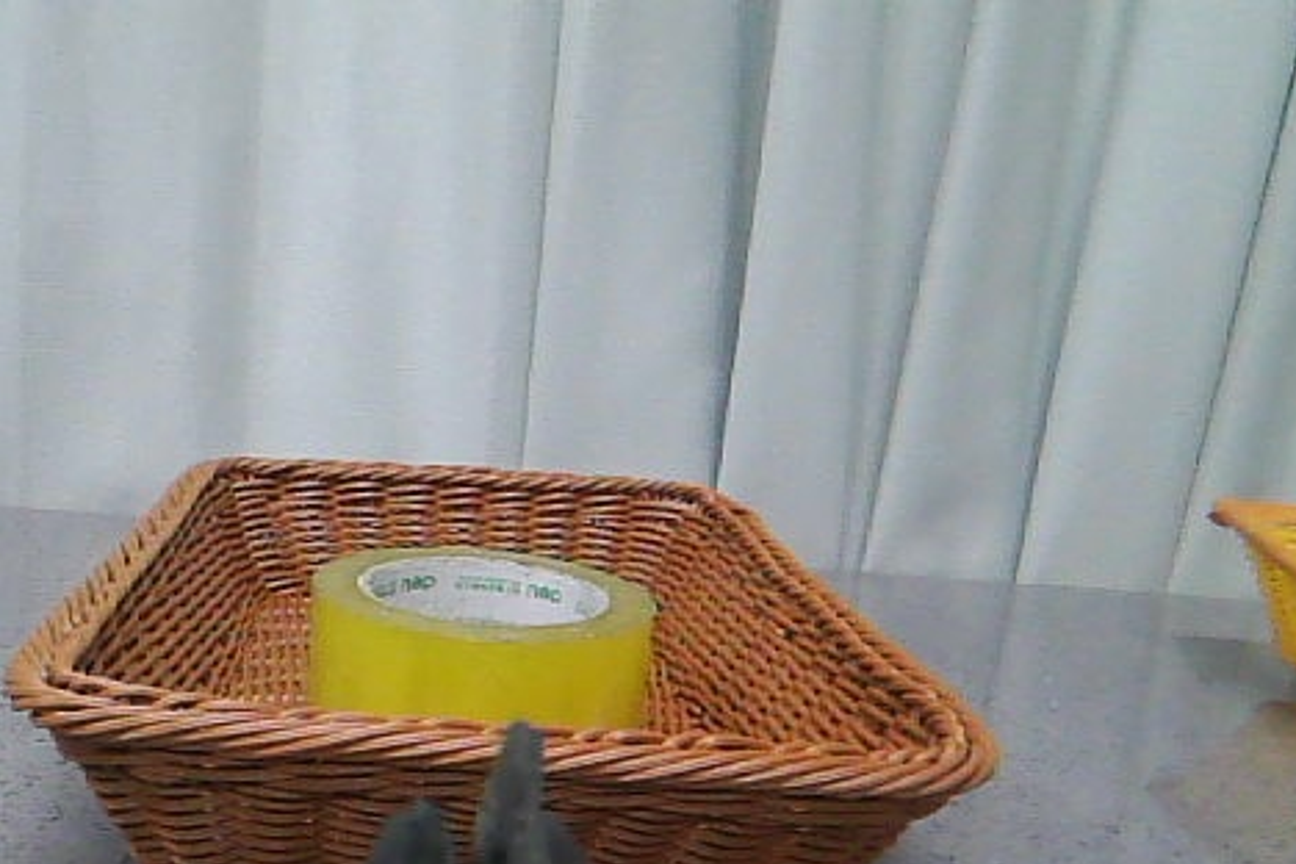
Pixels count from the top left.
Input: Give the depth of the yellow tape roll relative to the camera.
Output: 15.3 inches.
